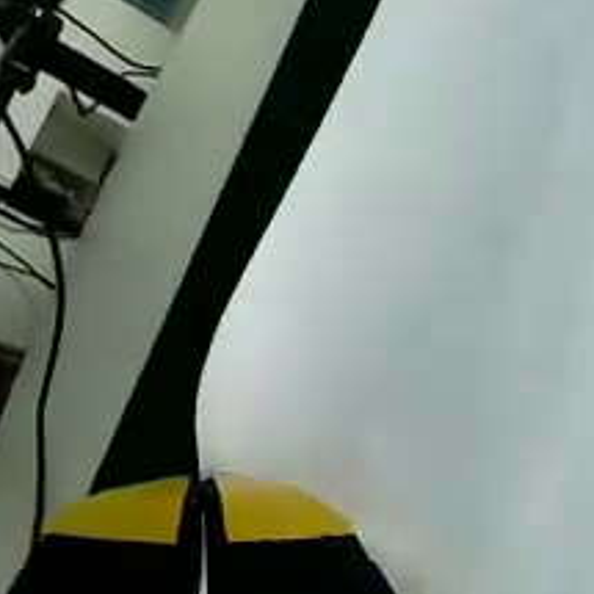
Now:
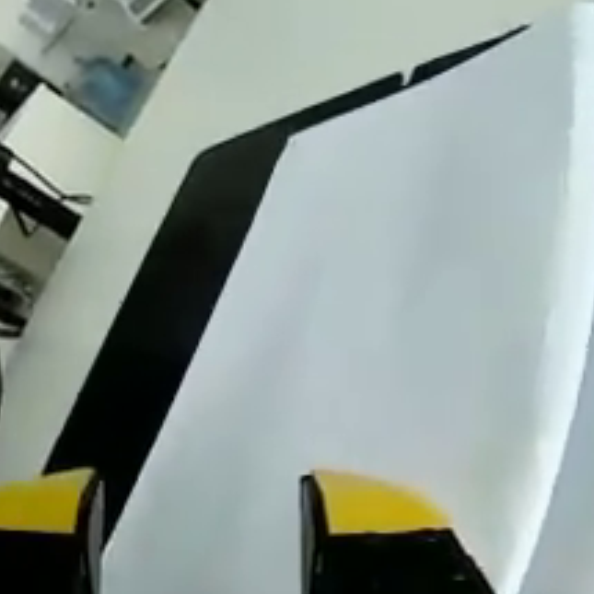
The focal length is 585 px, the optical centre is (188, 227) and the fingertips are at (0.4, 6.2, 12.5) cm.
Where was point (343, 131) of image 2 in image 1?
out of view
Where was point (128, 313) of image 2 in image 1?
[239, 176]
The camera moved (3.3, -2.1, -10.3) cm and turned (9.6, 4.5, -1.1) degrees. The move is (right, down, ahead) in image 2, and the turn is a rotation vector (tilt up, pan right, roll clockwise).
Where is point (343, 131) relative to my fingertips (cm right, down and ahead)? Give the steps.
In image 1: out of view, so can't triangulate
Depth by eye ≈ 26.9 cm
Right of the camera ≈ 7.4 cm
Down from the camera ≈ -4.6 cm
Offset = (right, down, depth) - fingertips = (7.4, -4.6, 26.9) - (0.4, 6.2, 12.5) = (7.0, -10.8, 14.4) cm
Between the fingers? no
